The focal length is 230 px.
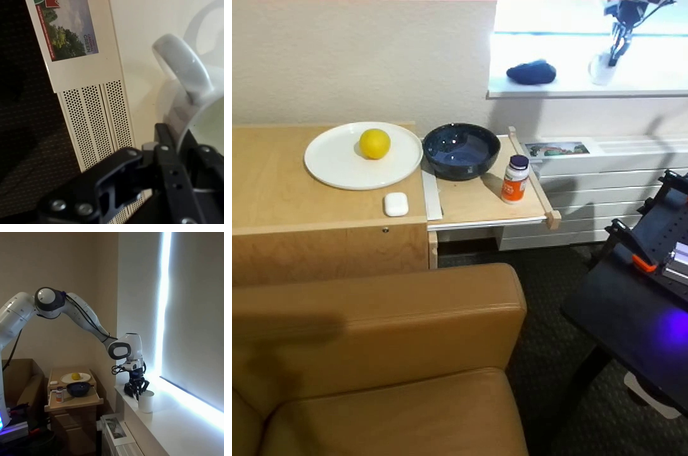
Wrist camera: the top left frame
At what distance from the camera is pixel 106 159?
0.114 metres

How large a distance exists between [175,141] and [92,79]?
0.277m

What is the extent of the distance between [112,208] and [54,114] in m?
1.030

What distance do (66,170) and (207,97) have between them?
120.4 centimetres

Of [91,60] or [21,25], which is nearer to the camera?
[91,60]

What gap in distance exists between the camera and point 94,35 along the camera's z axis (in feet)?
1.210

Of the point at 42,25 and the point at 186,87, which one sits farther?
the point at 42,25

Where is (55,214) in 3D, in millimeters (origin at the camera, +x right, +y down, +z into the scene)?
(-19, 35, 80)

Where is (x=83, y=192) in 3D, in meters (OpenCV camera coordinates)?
(-0.011, 0.032, 0.091)

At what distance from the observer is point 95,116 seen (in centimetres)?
43.3

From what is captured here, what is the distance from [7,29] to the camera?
0.951 metres

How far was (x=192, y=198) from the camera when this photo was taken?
0.251 feet

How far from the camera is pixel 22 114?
1.095m

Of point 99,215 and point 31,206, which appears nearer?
point 99,215

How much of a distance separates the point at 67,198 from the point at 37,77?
3.300 ft

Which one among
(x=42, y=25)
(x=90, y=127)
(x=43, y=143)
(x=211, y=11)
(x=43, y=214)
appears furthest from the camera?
(x=43, y=143)

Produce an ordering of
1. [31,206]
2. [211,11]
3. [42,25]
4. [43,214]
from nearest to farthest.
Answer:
[43,214], [211,11], [42,25], [31,206]

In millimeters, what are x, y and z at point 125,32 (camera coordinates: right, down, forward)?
(13, -71, 205)

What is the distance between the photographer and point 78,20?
35.9cm

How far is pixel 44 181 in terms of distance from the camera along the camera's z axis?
127.0 centimetres

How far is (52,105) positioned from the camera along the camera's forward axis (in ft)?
3.555

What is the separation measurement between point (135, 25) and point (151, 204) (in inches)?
6.40

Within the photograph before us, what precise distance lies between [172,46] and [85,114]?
304 millimetres
